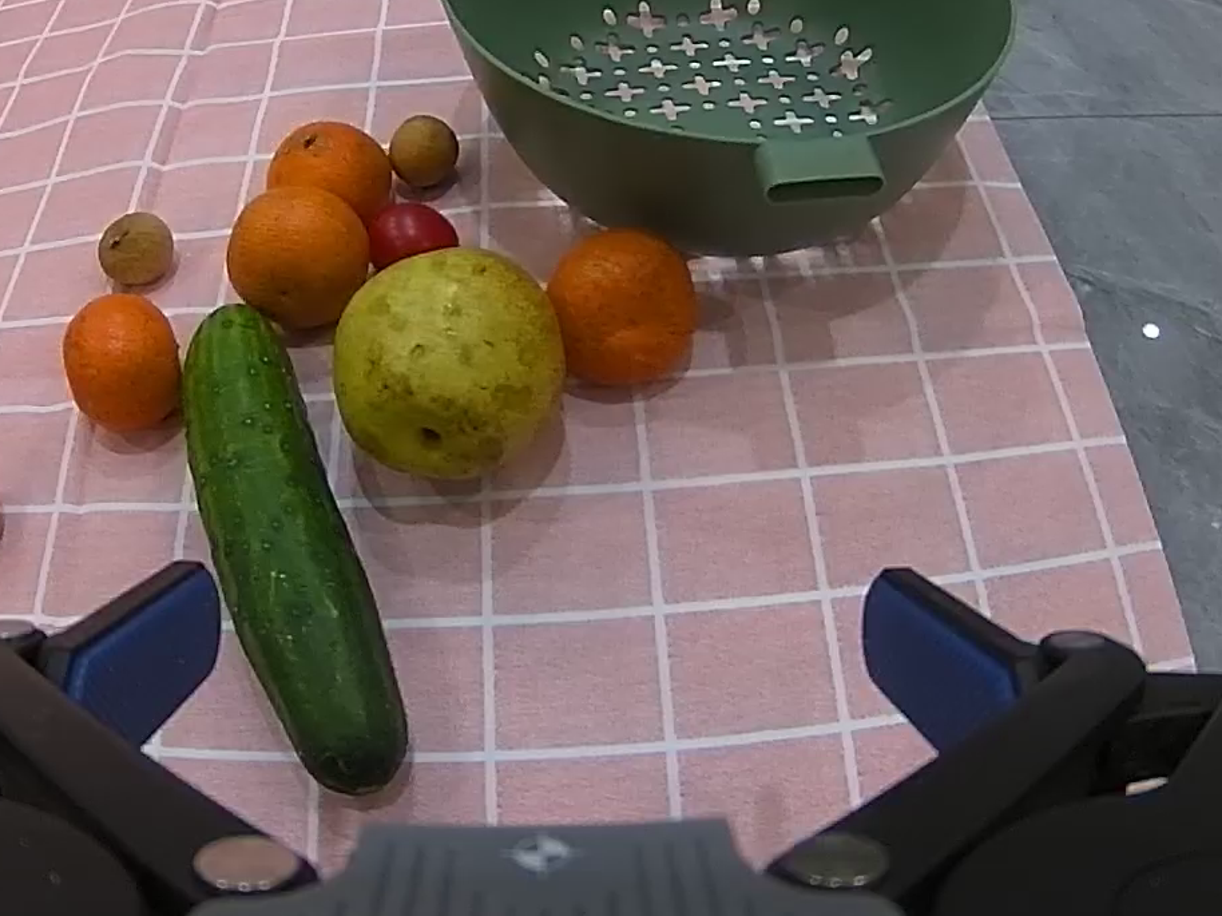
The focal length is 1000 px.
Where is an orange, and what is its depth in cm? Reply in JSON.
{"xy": [622, 289], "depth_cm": 28.7}
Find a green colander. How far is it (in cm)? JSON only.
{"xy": [726, 42], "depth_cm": 41.3}
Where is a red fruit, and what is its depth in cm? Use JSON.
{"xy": [392, 229], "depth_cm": 32.7}
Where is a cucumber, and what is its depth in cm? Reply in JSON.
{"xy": [288, 567], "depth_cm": 24.3}
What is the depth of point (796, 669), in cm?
25.5
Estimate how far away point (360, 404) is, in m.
0.260
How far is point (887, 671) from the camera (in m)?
0.124
